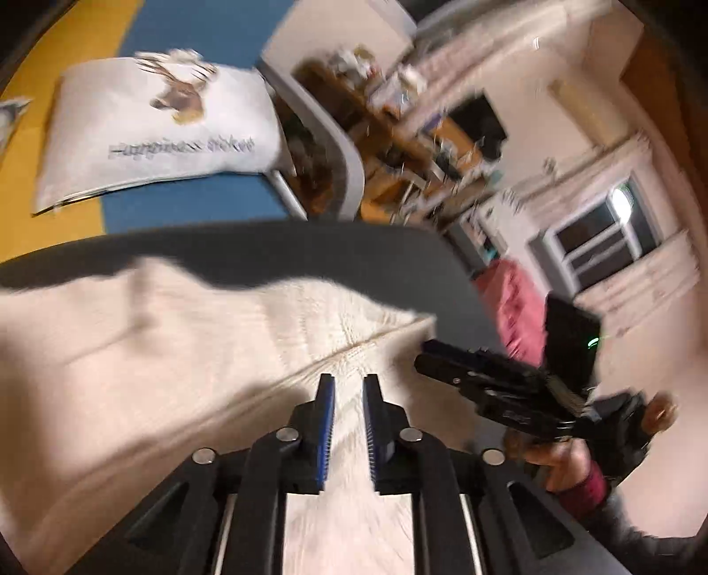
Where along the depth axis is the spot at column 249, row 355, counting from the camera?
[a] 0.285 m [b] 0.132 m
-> b
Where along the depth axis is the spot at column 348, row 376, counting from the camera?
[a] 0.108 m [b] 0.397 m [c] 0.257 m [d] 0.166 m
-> d
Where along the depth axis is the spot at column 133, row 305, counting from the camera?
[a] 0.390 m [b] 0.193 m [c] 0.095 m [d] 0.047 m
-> c
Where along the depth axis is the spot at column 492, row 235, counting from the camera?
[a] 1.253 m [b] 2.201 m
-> b
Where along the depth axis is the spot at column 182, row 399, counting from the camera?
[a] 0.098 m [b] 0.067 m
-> a
